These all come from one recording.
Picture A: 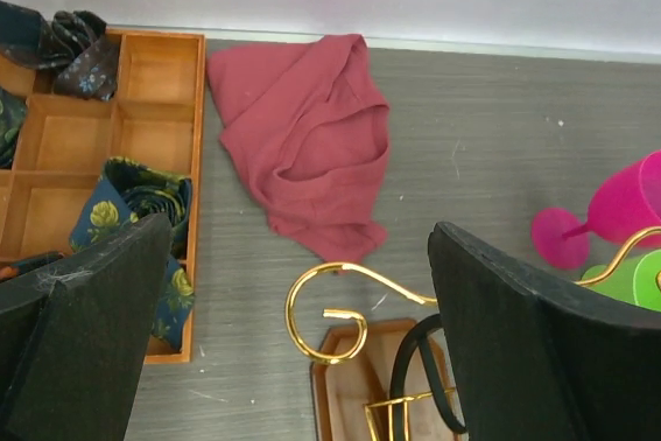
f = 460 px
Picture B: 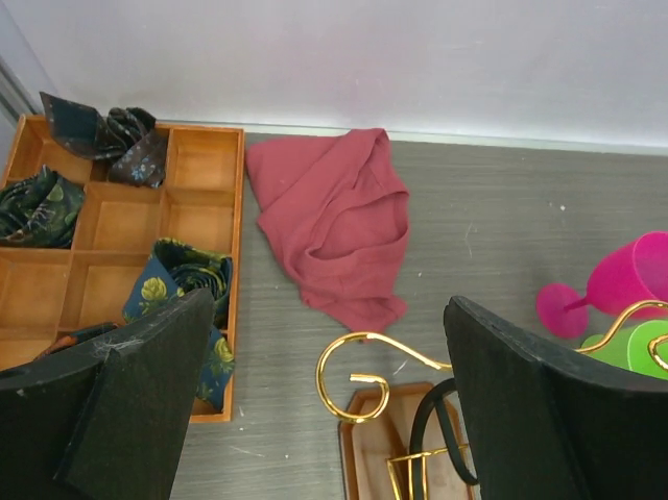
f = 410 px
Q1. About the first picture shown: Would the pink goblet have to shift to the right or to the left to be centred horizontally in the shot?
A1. left

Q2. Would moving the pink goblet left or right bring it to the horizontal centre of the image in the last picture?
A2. left

